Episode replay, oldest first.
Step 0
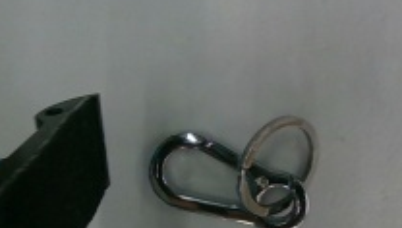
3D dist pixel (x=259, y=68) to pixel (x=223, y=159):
0.031 meters
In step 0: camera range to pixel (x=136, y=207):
0.136 meters
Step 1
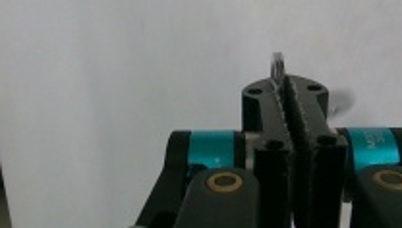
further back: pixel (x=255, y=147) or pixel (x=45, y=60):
pixel (x=45, y=60)
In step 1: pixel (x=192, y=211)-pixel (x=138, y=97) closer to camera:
pixel (x=192, y=211)
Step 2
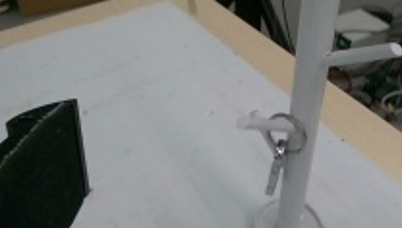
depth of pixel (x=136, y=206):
0.390 meters
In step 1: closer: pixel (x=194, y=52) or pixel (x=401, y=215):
pixel (x=401, y=215)
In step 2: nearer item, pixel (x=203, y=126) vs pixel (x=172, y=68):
pixel (x=203, y=126)
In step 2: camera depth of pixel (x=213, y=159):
0.424 meters
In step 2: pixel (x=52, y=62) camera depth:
0.564 meters
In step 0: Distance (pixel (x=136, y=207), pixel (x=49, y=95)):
0.045 meters
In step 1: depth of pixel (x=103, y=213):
0.197 meters
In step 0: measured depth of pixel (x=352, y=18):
0.130 meters
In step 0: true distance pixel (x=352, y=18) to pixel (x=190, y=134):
0.064 meters
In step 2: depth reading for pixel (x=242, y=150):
0.430 meters
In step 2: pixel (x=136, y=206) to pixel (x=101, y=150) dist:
0.083 meters
